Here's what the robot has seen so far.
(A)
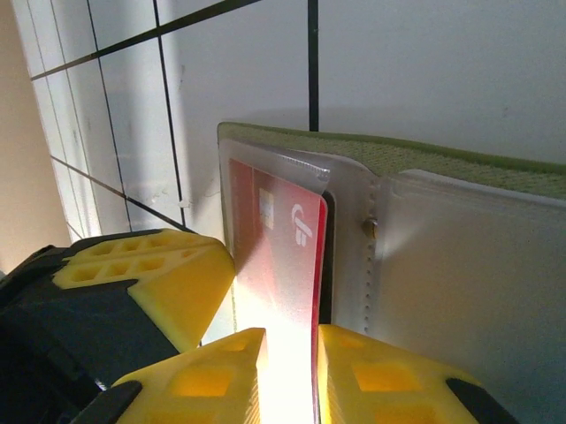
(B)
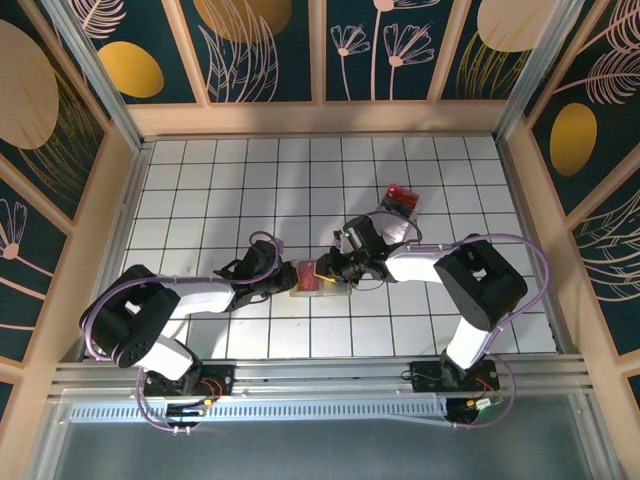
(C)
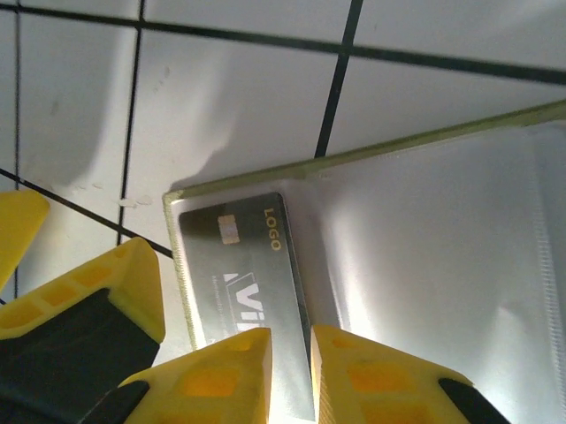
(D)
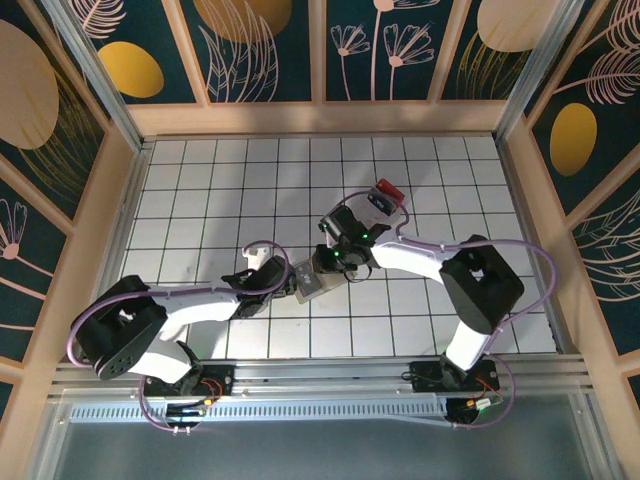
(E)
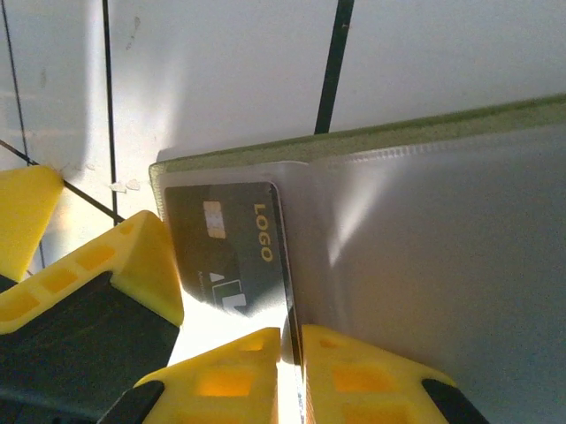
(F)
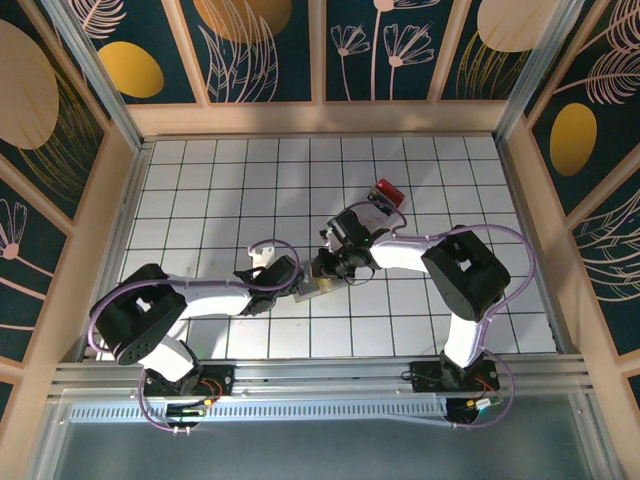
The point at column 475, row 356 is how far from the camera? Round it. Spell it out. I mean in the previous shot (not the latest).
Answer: seven centimetres
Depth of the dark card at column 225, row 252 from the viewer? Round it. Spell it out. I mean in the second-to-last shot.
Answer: eleven centimetres
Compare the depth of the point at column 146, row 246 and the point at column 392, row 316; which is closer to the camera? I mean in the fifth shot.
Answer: the point at column 392, row 316
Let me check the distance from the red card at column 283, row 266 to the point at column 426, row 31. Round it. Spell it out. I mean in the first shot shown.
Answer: eight centimetres
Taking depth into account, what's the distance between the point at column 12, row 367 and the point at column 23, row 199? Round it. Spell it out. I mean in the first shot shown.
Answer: fifty-two centimetres
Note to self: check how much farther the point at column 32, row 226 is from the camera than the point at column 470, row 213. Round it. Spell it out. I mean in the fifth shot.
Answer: twelve centimetres
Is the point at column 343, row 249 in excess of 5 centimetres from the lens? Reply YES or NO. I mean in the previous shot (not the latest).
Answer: YES
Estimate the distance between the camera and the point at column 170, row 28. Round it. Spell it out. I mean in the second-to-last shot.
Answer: eleven centimetres
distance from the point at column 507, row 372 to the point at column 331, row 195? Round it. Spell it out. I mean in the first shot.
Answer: six centimetres
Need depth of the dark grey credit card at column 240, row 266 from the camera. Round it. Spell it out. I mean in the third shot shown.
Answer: fourteen centimetres
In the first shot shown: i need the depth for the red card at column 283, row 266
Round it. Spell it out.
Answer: twelve centimetres
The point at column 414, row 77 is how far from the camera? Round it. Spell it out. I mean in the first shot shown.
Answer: eight centimetres
